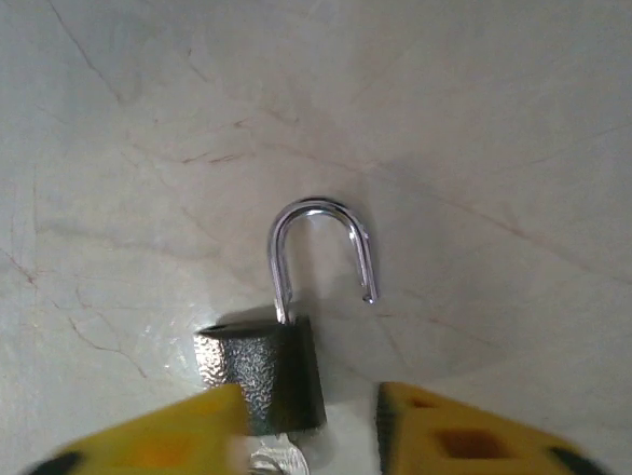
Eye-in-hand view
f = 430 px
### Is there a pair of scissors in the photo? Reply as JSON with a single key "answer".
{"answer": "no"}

### 200 mm — is the padlock at pixel (x=265, y=374) closer than that to the camera? Reply YES or NO.
YES

### The point at (x=26, y=79) is how far from the camera (mm)? No need to be exact.
132 mm

### The padlock at pixel (x=265, y=374) is how far from the point at (x=562, y=28) (mm)? No need to be exact.
106 mm

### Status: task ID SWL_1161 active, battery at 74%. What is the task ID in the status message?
The task ID is SWL_1161.

### Can you estimate how far the point at (x=26, y=79) is from the point at (x=360, y=363) (mm)? No need to be exact.
135 mm

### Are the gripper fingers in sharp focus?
No, the gripper fingers at the bottom are blurry.

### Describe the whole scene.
An open padlock with a dark, textured body and a shiny silver shackle lies on a pale, marble-like surface with reddish-brown veins. Part of a metal key shows at the bottom of the lock. Blurry yellow gripper fingers reach in from the bottom edge of the view.

